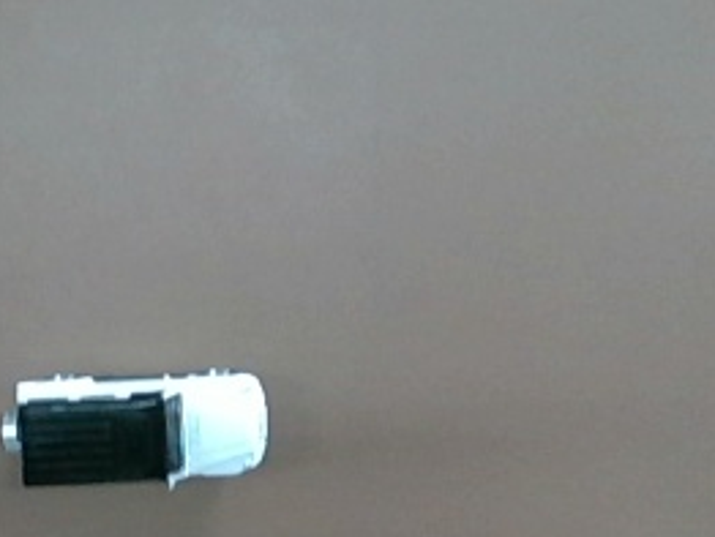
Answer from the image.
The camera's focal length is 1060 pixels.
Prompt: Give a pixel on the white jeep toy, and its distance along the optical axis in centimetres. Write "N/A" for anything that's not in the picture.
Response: column 140, row 429, 49.0 centimeters

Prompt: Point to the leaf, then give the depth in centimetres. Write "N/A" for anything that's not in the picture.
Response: N/A

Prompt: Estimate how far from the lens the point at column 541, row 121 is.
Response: 56.8 centimeters.

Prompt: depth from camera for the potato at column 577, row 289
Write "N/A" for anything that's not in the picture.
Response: N/A

